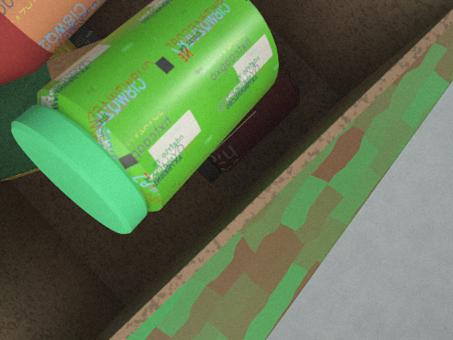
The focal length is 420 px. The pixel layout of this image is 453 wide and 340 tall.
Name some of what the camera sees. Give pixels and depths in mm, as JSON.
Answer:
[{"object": "jar", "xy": [148, 105], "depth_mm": 177}]

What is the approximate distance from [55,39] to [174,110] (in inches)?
5.06

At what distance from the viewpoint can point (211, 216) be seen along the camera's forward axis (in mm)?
404

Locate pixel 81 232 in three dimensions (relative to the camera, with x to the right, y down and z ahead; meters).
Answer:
(-0.140, 0.061, 0.403)

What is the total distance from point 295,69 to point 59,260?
282mm

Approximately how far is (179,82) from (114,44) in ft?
0.116

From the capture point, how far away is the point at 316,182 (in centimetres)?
40.9

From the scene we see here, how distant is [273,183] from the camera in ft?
0.620

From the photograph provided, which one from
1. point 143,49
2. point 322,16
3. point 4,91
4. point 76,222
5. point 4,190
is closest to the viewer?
point 143,49

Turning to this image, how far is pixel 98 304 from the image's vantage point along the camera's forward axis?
35.6cm

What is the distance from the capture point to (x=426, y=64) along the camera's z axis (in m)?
0.416

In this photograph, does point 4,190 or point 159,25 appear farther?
point 4,190

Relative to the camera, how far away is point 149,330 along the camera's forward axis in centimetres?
40.1

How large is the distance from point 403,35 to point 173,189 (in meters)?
0.173

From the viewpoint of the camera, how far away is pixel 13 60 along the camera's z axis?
25.2cm

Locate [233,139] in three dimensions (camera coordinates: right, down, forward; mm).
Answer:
(6, -25, 344)

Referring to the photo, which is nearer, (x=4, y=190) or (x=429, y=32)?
(x=429, y=32)

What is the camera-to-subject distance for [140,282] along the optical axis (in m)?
0.401
